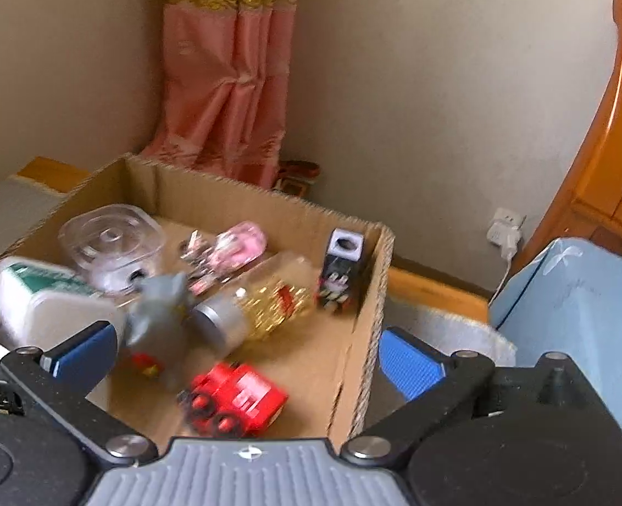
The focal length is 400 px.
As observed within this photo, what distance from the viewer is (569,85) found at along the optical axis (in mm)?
756

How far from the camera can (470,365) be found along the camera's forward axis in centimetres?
9.0

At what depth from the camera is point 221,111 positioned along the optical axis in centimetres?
69.4

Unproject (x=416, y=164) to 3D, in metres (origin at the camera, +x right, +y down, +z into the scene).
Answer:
(0.271, -0.219, 1.000)

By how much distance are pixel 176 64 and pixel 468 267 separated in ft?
3.071

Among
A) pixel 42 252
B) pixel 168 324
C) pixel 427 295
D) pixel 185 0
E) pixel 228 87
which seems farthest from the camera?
pixel 228 87

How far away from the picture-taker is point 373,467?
5.7 centimetres

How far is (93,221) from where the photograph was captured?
28.6 centimetres

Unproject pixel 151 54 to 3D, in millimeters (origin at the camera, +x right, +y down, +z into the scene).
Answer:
(-293, -378, 669)

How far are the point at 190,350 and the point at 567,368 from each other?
0.235m

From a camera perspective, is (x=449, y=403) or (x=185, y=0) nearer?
(x=449, y=403)

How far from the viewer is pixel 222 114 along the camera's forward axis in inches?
27.42

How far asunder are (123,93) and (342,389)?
2.090ft

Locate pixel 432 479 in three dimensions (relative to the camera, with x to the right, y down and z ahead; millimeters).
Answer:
(18, 32, 50)

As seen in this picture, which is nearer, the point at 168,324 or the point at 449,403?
the point at 449,403

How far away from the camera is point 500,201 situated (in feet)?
3.260

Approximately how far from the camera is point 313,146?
1.040 meters

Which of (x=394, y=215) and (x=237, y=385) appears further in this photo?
(x=394, y=215)

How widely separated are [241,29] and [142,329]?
557mm

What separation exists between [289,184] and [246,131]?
27.4 cm

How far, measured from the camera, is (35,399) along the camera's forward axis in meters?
0.062

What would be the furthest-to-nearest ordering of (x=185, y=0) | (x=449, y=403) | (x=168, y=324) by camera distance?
(x=185, y=0) → (x=168, y=324) → (x=449, y=403)

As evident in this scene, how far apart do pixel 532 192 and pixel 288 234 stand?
0.857 metres
